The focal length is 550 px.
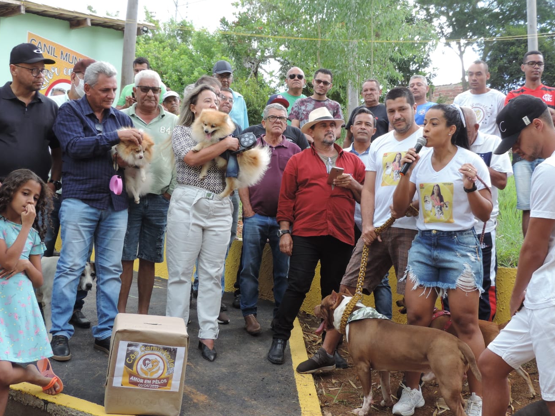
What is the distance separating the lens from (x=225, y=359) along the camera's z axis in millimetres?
5059

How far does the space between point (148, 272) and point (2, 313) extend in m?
1.88

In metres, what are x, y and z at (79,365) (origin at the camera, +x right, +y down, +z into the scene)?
(-1.61, 1.28, 4.54)

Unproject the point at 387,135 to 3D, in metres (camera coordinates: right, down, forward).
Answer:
(1.00, -0.66, 4.98)

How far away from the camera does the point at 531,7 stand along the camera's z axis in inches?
507

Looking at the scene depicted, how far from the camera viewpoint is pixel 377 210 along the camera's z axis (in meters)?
4.91

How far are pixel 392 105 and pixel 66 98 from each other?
3.81 metres

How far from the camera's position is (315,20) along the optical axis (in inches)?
608

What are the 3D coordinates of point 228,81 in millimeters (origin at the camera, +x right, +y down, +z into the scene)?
(-646, -1677, 7299)

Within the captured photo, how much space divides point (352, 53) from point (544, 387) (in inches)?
539

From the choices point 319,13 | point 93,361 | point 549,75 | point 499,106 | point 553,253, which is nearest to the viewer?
point 553,253

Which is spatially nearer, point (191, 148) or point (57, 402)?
point (57, 402)

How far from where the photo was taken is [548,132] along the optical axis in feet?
9.99

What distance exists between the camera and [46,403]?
3.94m

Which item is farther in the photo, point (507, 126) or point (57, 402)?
point (57, 402)

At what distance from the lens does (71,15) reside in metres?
12.9

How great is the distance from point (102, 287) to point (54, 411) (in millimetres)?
1147

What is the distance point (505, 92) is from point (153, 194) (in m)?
27.5

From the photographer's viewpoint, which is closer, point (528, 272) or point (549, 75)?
point (528, 272)

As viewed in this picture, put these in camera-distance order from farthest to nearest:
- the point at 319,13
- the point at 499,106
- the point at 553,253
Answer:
the point at 319,13, the point at 499,106, the point at 553,253

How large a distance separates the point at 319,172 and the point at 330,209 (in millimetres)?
376

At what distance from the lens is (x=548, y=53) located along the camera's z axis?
26.3 metres

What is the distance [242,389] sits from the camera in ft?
14.8
